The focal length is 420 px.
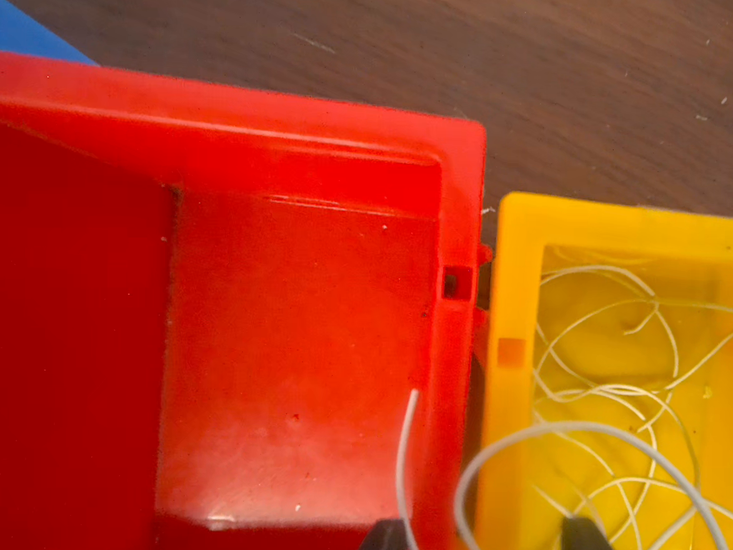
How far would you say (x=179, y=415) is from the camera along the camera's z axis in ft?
0.601

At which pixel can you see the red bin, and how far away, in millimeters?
(172, 89), 111 millimeters

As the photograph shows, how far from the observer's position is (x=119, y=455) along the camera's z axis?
16.2cm

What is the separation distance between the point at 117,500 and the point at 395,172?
140 mm

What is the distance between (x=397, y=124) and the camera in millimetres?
107

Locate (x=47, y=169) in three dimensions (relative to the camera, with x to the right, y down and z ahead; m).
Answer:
(-0.079, -0.025, 0.133)

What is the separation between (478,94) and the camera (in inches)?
7.13

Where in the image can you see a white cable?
(402,467)

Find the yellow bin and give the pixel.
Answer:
(692, 226)

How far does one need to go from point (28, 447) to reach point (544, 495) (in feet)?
0.563

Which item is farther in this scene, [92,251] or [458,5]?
[458,5]

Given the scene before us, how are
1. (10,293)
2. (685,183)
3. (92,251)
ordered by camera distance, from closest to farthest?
(10,293), (92,251), (685,183)

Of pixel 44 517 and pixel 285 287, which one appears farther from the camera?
pixel 285 287

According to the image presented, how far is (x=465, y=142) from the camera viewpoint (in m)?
0.104

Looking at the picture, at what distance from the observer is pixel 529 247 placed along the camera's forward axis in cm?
10.0

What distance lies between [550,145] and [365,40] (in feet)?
0.290

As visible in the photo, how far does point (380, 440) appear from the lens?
17.6 cm

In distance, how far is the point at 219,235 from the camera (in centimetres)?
18.5

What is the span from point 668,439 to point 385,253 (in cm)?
14.9

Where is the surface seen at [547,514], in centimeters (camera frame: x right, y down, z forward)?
(7.8, 9.8, 16.6)
